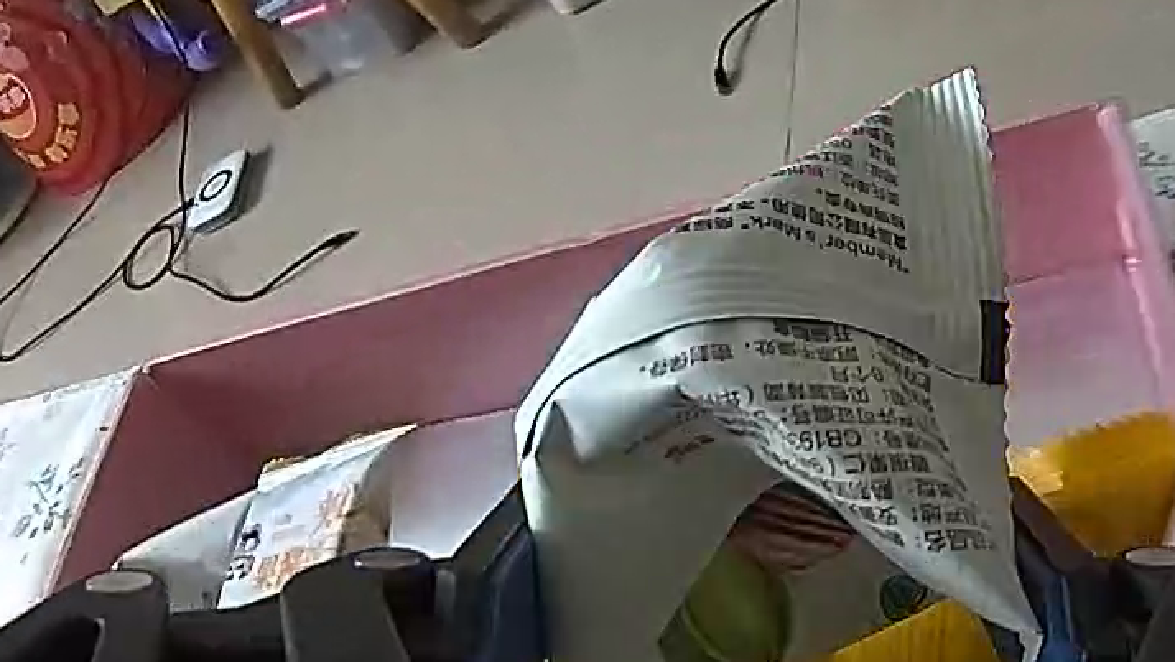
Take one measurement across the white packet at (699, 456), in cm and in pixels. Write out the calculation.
Physical size ≈ 4.6 cm
Endpoints: (521, 474), (1005, 427)
Apparent size = √((1005 - 521)² + (474 - 427)²) = 486 px
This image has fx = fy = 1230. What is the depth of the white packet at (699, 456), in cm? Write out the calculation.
Depth = focal length × physical size / apparent size = 1230 × 4.6 / 486 = 11.6 cm
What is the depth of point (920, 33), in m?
0.867
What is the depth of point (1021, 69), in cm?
80.1
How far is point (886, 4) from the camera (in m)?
0.907
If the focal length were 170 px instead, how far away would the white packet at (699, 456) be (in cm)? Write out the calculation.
Depth = focal length × physical size / apparent size = 170 × 4.6 / 486 = 1.6 cm
